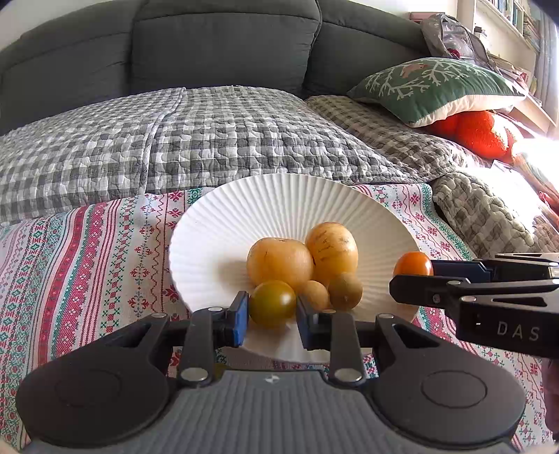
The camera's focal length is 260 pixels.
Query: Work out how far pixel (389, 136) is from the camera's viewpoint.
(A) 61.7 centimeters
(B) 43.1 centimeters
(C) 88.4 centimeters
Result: (B) 43.1 centimeters
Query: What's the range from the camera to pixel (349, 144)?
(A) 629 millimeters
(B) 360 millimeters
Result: (B) 360 millimeters
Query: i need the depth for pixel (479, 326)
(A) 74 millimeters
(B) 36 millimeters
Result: (A) 74 millimeters
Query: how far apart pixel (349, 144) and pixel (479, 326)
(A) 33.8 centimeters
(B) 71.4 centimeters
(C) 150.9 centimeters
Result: (A) 33.8 centimeters
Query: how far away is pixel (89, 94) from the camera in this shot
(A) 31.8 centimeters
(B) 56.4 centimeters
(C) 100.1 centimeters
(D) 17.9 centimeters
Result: (B) 56.4 centimeters
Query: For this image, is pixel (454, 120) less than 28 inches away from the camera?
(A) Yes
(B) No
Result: (A) Yes
